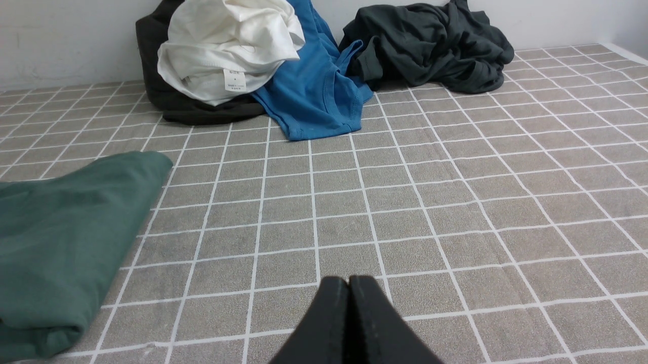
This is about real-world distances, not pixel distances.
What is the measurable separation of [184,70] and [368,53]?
0.233 meters

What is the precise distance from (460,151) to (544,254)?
0.165m

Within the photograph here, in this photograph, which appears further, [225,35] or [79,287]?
[225,35]

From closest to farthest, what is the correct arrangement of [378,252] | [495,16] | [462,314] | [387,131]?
[462,314]
[378,252]
[387,131]
[495,16]

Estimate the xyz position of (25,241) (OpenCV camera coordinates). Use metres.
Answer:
(-0.236, 0.039, 0.353)

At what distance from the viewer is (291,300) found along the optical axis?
325 mm

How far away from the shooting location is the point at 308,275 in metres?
0.344

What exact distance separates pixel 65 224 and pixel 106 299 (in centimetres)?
6.8

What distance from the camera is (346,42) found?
0.642 meters

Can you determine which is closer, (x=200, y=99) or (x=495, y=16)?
(x=200, y=99)

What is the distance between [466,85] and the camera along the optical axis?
23.59 inches

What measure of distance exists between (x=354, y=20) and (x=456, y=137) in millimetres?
237

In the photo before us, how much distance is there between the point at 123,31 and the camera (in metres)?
0.705

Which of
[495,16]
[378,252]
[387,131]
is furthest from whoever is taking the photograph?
[495,16]

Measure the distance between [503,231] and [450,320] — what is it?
0.354 ft

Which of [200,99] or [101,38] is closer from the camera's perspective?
[200,99]

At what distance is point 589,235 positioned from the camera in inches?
14.34

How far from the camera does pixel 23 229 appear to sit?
0.376m

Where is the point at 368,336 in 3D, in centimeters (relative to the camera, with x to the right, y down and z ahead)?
(0.6, 2.7, 8.5)

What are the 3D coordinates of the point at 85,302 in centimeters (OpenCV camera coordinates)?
(-16.5, 7.5, 30.7)

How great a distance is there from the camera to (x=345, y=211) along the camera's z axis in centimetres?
41.0

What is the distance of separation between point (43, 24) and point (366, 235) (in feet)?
2.060

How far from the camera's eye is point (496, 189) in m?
0.423
